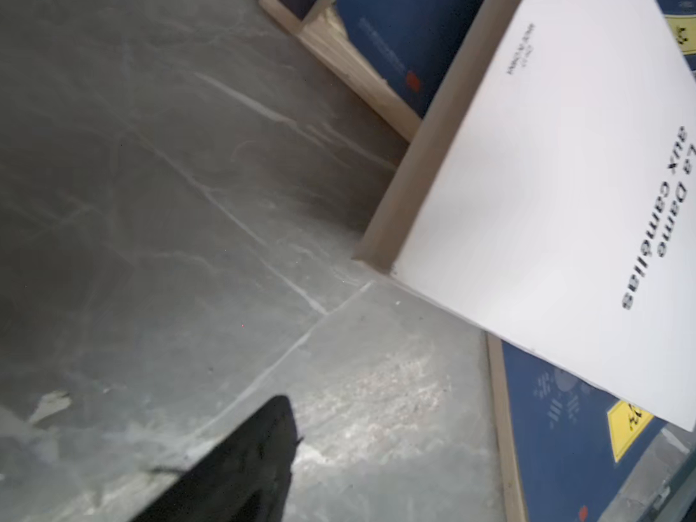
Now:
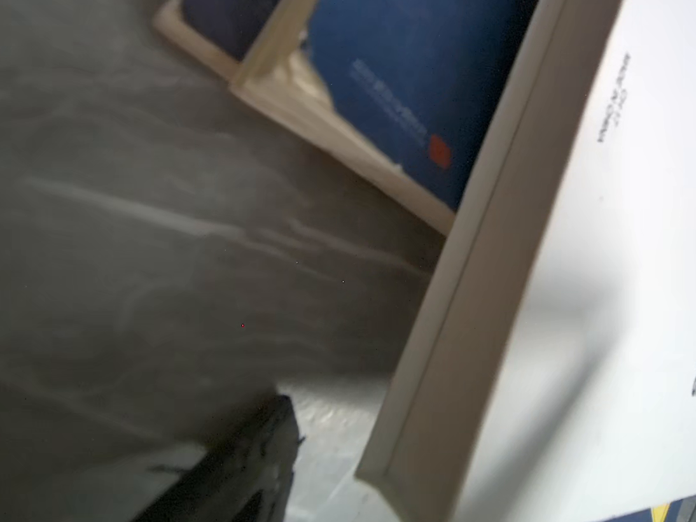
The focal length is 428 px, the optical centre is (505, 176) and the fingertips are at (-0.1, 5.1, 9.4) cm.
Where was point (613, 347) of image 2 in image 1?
[509, 208]
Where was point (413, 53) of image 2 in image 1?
[399, 20]
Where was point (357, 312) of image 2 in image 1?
[362, 192]
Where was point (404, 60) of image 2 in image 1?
[393, 23]
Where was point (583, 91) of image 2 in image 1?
[496, 41]
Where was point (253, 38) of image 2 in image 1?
[309, 8]
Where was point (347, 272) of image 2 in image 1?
[358, 164]
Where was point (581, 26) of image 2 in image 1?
[504, 10]
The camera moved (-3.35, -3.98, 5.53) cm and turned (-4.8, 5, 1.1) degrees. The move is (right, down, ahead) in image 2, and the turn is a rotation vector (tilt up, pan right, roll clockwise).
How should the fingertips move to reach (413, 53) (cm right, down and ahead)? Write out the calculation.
Match in image 1: (399, 20)
Lens distortion: small, but non-square pixels can throw off triangulation
Estimated depth: about 8.9 cm
Right of the camera: about -1.9 cm
Down from the camera: about -2.4 cm
Offset = (right, down, depth) - fingertips = (-1.9, -2.4, 8.9) - (-0.1, 5.1, 9.4) = (-1.8, -7.5, -0.5) cm
Between the fingers? no
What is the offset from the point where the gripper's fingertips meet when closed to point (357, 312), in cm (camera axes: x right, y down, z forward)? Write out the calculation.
Match in image 1: (362, 192)
Lens distortion: small
With the camera's turn undone = (362, 192) rotated by (4.8, -5, -1.1) degrees = (319, 159)
Shift in y = 159 - 312 = -153 px
Pixels from centre = 159 - 176 = -17 px
Depth = (focal length * move down - pixels from centre * move ahead) / shift = (428 * (-3.98) - (-17) * 5.53) / (-153) = (-1703.44 - (-94.01)) / (-153) = -1609.43 / (-153) = 10.5 cm
Right of the camera: about -3.6 cm
Down from the camera: about 3.1 cm
Offset = (right, down, depth) - fingertips = (-3.6, 3.1, 10.5) - (-0.1, 5.1, 9.4) = (-3.5, -2.0, 1.1) cm
Between the fingers? no
